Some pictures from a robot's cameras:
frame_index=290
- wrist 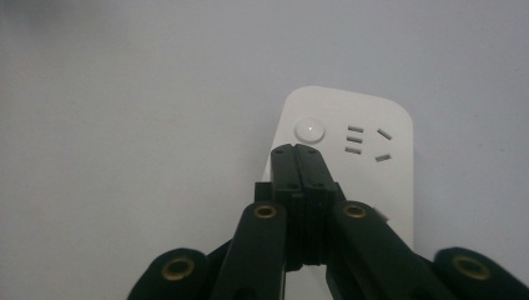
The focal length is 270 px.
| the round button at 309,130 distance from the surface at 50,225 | 5.8 in |
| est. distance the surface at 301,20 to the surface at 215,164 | 6.0 in |
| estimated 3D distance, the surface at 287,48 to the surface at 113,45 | 5.6 in |
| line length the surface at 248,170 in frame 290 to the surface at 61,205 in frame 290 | 4.2 in |
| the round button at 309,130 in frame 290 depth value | 5.3 in |
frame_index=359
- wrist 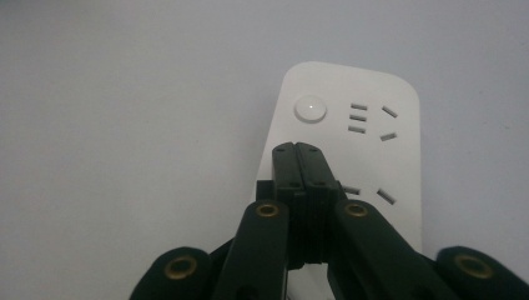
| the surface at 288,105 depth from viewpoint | 5.1 in |
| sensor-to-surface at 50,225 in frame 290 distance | 5.8 in |
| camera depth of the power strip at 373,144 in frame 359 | 4.6 in |
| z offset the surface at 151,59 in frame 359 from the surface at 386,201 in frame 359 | 3.1 in |
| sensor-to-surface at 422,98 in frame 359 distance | 6.7 in |
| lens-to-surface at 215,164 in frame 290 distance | 6.5 in |
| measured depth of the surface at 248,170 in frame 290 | 6.4 in |
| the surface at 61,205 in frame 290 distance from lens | 6.0 in |
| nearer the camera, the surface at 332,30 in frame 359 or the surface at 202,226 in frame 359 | the surface at 202,226 in frame 359 |
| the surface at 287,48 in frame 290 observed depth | 8.6 in |
